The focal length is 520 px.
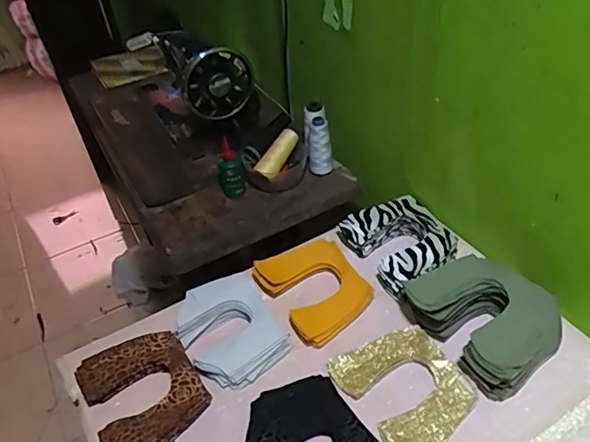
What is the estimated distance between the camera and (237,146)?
1.08 meters

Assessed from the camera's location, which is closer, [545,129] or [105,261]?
[545,129]

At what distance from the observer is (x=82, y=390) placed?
2.202 ft

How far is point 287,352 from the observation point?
700 mm

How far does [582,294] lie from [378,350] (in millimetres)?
285

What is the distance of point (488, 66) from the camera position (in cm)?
68.0

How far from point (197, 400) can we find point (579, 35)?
1.992 feet

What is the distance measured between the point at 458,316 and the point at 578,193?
0.727 feet

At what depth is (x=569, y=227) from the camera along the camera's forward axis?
63.9 cm

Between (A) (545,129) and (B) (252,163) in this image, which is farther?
(B) (252,163)

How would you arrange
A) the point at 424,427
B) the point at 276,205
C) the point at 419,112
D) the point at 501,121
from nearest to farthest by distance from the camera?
1. the point at 424,427
2. the point at 501,121
3. the point at 419,112
4. the point at 276,205

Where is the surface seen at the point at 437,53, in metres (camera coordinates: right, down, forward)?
(0.208, -0.244, 0.745)

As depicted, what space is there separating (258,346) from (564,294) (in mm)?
428

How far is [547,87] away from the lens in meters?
0.61

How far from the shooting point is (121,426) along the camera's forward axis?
633 mm

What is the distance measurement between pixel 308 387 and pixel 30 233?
1818mm

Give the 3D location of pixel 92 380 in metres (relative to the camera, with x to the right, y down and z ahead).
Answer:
(-0.261, 0.206, 0.676)

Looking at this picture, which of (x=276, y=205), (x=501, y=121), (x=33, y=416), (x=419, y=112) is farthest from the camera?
(x=33, y=416)

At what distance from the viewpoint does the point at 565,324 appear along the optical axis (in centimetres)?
69.1

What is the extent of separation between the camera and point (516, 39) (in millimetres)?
616

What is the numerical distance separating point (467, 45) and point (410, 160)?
0.24 m

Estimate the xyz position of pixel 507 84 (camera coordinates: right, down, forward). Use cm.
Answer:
(27.8, -17.9, 66.4)

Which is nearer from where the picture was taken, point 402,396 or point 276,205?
point 402,396
